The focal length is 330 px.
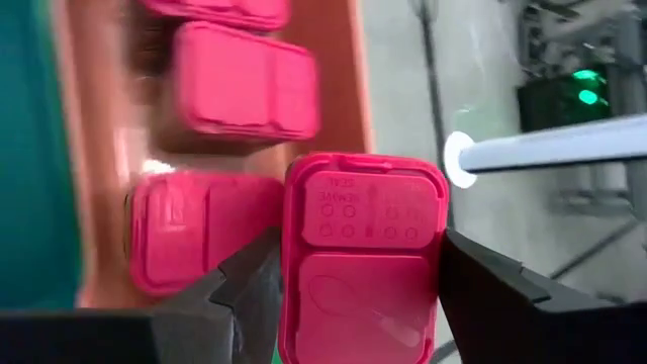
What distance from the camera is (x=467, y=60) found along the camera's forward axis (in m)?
1.609

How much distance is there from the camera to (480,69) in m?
1.672

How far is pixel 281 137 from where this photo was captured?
0.155 m

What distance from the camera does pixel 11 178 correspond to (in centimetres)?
14.5

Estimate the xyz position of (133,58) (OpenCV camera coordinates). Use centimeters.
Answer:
(-10.1, -6.6, 17.0)

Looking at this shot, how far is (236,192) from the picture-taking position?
0.131m

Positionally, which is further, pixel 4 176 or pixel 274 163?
pixel 274 163

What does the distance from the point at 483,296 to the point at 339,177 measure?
44mm

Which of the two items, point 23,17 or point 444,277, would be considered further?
point 23,17

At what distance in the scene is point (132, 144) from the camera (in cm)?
16.9

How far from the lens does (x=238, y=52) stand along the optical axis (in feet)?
0.463

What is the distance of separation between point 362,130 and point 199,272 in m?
0.109

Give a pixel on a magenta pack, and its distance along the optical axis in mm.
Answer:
[363,254], 88 mm

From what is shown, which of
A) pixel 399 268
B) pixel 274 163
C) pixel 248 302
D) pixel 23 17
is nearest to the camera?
pixel 248 302

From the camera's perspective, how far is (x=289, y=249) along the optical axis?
8.7 cm

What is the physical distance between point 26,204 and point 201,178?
91 mm

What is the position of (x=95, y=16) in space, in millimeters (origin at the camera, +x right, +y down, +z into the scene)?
(-115, -83, 161)

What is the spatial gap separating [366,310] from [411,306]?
0.49 inches
